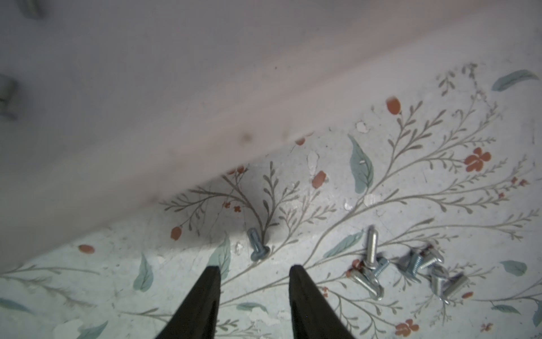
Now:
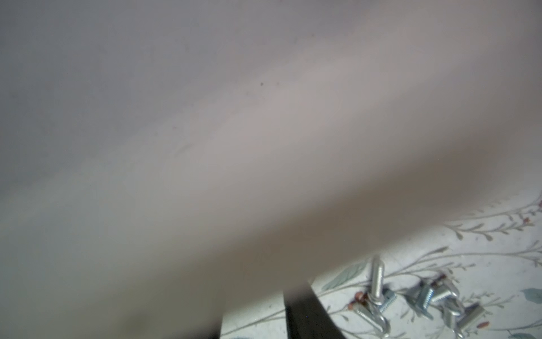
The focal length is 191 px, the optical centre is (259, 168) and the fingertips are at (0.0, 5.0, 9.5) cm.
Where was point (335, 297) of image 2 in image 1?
[334, 264]
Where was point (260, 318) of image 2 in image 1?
[268, 283]
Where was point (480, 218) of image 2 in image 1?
[461, 192]
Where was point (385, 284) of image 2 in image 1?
[379, 253]
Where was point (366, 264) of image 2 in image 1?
[363, 234]
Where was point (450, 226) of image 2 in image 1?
[435, 200]
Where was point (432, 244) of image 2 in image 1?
[420, 216]
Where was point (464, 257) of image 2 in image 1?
[448, 228]
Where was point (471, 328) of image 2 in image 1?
[457, 297]
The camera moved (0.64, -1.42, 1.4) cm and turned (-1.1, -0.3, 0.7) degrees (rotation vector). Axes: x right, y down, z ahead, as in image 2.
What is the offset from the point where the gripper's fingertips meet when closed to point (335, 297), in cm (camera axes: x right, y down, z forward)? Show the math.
Match in image 1: (334, 264)
Lens distortion: small
Corrected for the turn = (334, 264) rotated by (1.1, 0.3, -0.7) degrees = (336, 259)
Shift in y = 259 - 297 = -38 px
Pixels from centre = 259 - 168 = 91 px
Depth = (focal length · move down - pixels from centre · move ahead) / shift = (191 · (-1.42) - 91 · 1.4) / (-38) = (-271.22 - 127.4) / (-38) = -398.62 / (-38) = 10.5 cm
Right of the camera ≈ 4.2 cm
Down from the camera ≈ 6.7 cm
Offset = (right, down, depth) - fingertips = (4.2, 6.7, 10.5) - (0.0, 5.0, 9.5) = (4.2, 1.7, 1.0) cm
Between the fingers? no
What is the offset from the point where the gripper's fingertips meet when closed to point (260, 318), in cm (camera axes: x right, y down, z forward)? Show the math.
Match in image 1: (268, 283)
Lens distortion: small
Corrected for the turn = (268, 283) rotated by (1.1, 0.3, -0.7) degrees = (270, 278)
Shift in y = 278 - 318 = -40 px
Pixels from centre = 278 - 168 = 110 px
Depth = (focal length · move down - pixels from centre · move ahead) / shift = (191 · (-1.42) - 110 · 1.4) / (-40) = (-271.22 - 154) / (-40) = -425.22 / (-40) = 10.6 cm
Right of the camera ≈ 0.1 cm
Down from the camera ≈ 7.8 cm
Offset = (right, down, depth) - fingertips = (0.1, 7.8, 10.6) - (0.0, 5.0, 9.5) = (0.1, 2.8, 1.1) cm
Between the fingers? no
